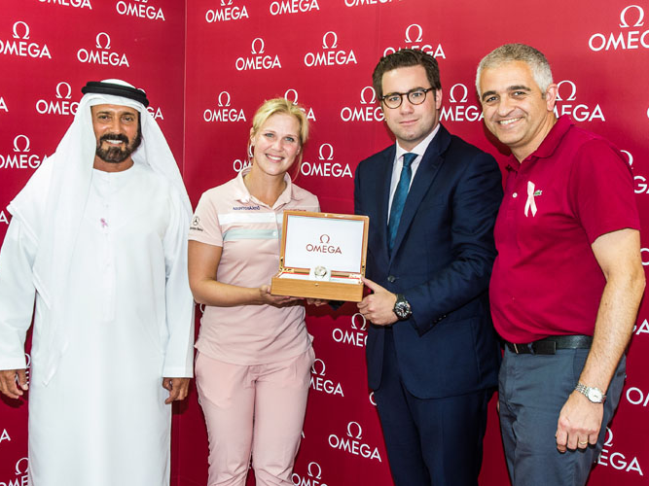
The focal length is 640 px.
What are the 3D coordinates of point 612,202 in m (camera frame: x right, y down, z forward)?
(0.87, -0.12, 1.96)

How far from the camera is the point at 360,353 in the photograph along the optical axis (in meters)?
3.50

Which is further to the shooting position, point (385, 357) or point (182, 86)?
point (182, 86)

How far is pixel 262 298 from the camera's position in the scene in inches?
109

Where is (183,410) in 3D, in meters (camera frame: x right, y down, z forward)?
(-0.93, 1.11, 4.21)

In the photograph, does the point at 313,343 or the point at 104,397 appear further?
the point at 313,343

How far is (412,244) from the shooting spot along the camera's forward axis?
2524 mm

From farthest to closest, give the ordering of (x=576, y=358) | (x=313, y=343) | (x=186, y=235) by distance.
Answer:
(x=313, y=343) > (x=186, y=235) > (x=576, y=358)

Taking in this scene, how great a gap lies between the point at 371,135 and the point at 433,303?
1.23 meters

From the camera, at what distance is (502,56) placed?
89.8 inches

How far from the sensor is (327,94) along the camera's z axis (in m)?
3.52

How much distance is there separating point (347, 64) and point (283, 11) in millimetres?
581

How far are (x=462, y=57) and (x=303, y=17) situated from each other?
105 centimetres

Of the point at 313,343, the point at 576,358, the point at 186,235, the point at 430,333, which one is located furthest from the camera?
the point at 313,343

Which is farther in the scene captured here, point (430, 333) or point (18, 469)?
point (18, 469)

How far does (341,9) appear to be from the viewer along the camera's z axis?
342 centimetres

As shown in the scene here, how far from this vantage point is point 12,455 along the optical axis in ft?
11.4

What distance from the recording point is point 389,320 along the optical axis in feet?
8.20

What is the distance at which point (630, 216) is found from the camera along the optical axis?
1.95 m

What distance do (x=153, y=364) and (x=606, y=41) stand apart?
2416mm

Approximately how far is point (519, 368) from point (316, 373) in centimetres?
164

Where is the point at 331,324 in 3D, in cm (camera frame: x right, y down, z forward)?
(4, 46, 362)

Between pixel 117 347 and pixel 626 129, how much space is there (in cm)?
236
